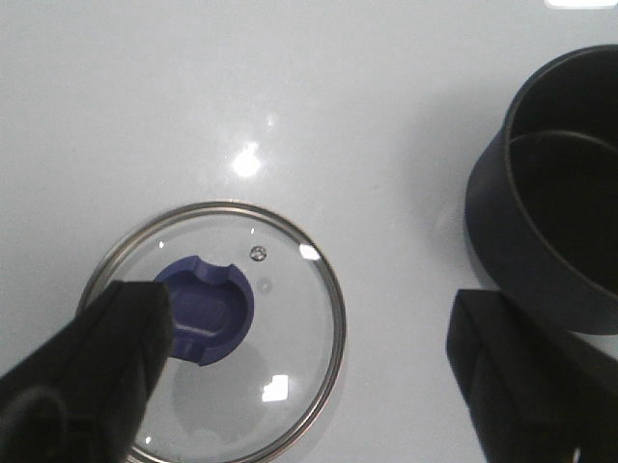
Compute the depth of the pot at pixel column 555, row 223 in camera coordinates. (Unit: cm)
34.4 cm
What distance separates the surface at column 417, row 329 from the camera in cm?
31.1 cm
What's the distance between the surface at column 86, row 304 and the pot at pixel column 555, row 223 in cm?
32.6 cm
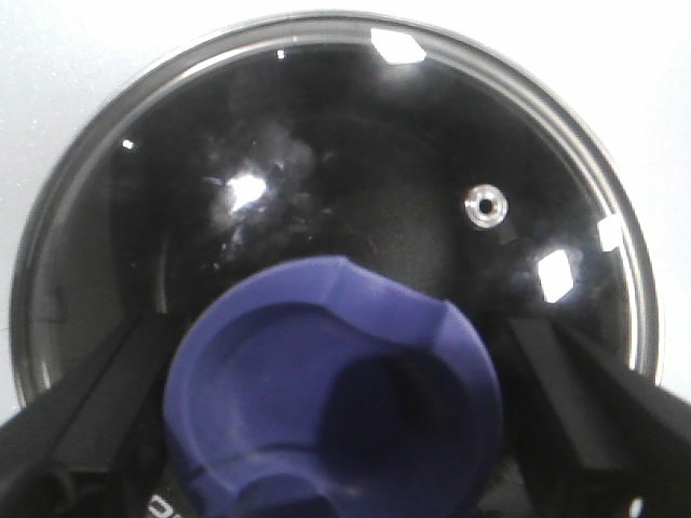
Compute the depth of the surface at column 216, row 477 in camera coordinates. (Unit: cm)
8.1 cm
What distance separates the surface at column 389, row 362 from the camera in cm?
8.5 cm
What's the distance between the purple-blue knob at pixel column 335, row 389 and the surface at column 628, row 222 in cm?
11.4 cm
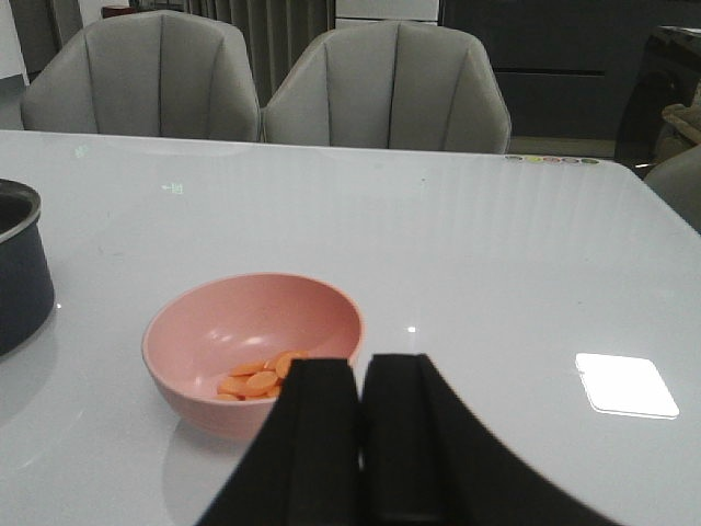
Compute the depth of the surface at column 351, row 356 in camera coordinates. (Unit: cm)
31.2 cm
What distance separates the bowl at pixel column 253, row 341 from the camera in cm?
39.1 cm
What's the distance between the surface at column 600, row 404 and the bowl at pixel column 253, row 341 in cm?
24.0 cm
